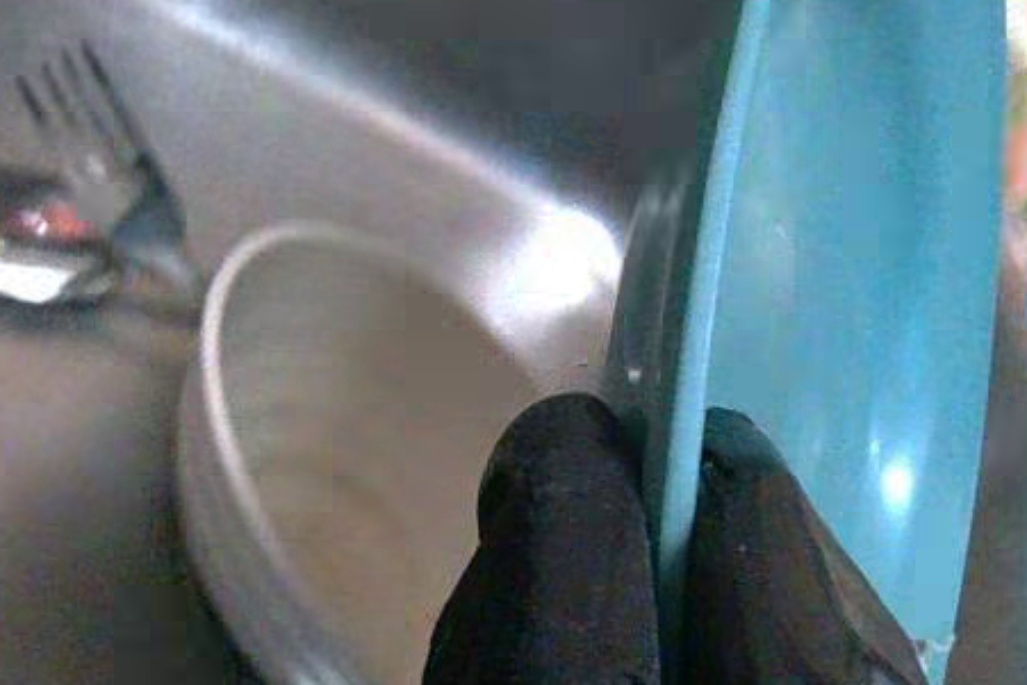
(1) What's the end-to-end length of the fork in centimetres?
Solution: about 6.9 cm
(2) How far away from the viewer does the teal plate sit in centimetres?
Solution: about 18.6 cm
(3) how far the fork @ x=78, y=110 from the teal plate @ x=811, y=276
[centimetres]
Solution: about 19.7 cm
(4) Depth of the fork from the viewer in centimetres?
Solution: about 24.5 cm
